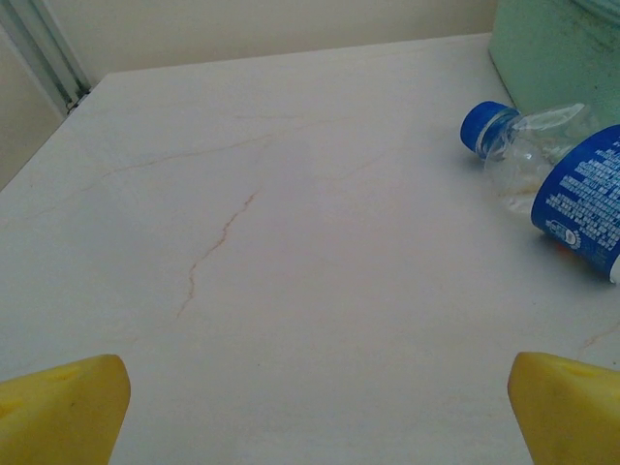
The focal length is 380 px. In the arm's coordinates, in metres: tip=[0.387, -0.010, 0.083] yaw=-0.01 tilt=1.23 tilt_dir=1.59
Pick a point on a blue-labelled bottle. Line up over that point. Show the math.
Blue-labelled bottle: pixel (547, 189)
Where the gripper would land: (335, 454)
Error right in the image ≈ 0.104 m
Error up in the image ≈ 0.094 m
Image right, in the arm's axes = (cos(yaw), sin(yaw)) = (cos(-0.01), sin(-0.01)) = (1.000, -0.010)
Image up, in the arm's axes = (-sin(yaw), cos(yaw)) = (0.010, 1.000)
Move = error right × image right + error up × image up = 0.104 × (1.000, -0.010) + 0.094 × (0.010, 1.000) = (0.105, 0.093) m
Target = tip + move = (0.387, -0.010) + (0.105, 0.093) = (0.492, 0.083) m
Length of the move = √(0.105² + 0.093²) = 0.140 m
Lined up already (within 0.02 m)? 0.140 ≥ 0.02, so no
